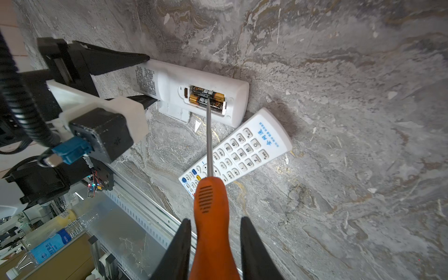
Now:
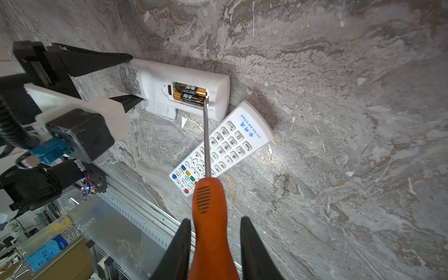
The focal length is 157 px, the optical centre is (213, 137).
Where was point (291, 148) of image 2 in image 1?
[310, 159]
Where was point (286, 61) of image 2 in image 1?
[311, 70]
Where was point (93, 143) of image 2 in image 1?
[115, 144]
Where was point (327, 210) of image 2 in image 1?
[345, 226]
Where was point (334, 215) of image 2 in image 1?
[352, 232]
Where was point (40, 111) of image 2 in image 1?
[61, 109]
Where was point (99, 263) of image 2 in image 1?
[100, 260]
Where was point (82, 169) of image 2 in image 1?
[91, 166]
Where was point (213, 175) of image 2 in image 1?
[223, 180]
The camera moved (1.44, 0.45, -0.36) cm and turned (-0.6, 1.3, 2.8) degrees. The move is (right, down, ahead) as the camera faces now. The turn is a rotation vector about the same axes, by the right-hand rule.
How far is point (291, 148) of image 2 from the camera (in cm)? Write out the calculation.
Same point in image 1: (310, 159)
Lens distortion: small
With the camera's turn undone = (310, 159) rotated by (0.6, -1.3, -2.8) degrees = (306, 152)
Shift in x = 306 - 291 = 15 px
Pixels from centre = 306 - 213 = 93 px
Depth = (focal length * move right - pixels from centre * move ahead) / shift = (157 * 1.44 - 93 * (-0.36)) / 15 = (226.08 - (-33.48)) / 15 = 259.56 / 15 = 17.3 cm
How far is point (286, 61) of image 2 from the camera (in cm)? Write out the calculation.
Same point in image 1: (311, 70)
Lens distortion: small
With the camera's turn undone = (311, 70) rotated by (0.6, -1.3, -2.8) degrees = (303, 64)
Shift in x = 303 - 286 = 17 px
Pixels from centre = 303 - 213 = 90 px
Depth = (focal length * move right - pixels from centre * move ahead) / shift = (157 * 1.44 - 90 * (-0.36)) / 17 = (226.08 - (-32.4)) / 17 = 258.48 / 17 = 15.2 cm
